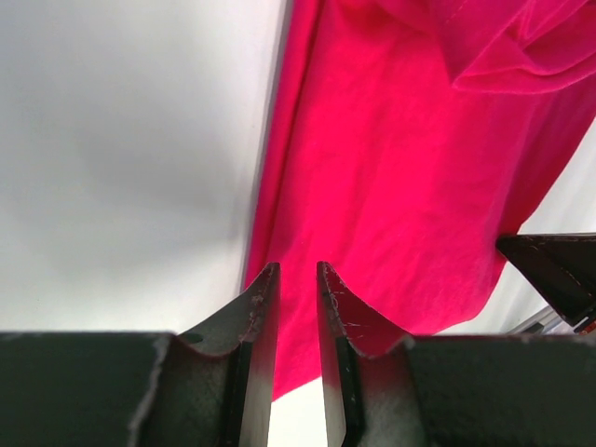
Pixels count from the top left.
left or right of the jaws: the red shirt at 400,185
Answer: right
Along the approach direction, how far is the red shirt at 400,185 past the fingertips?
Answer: 56 mm
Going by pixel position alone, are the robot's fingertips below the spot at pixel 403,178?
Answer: yes
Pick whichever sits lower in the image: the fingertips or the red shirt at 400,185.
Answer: the fingertips
